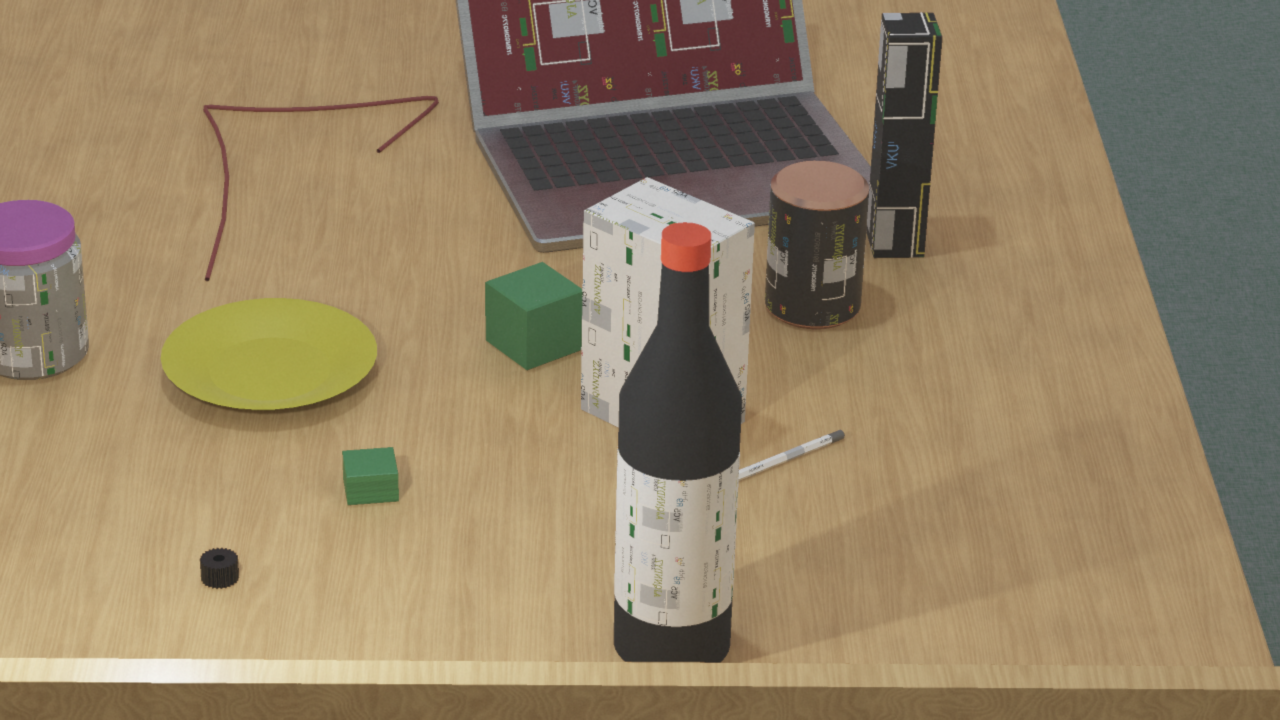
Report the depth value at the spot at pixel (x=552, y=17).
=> 2.56 m.
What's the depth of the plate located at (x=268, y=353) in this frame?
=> 2.24 m.
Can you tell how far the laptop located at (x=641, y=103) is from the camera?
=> 2.58 m.
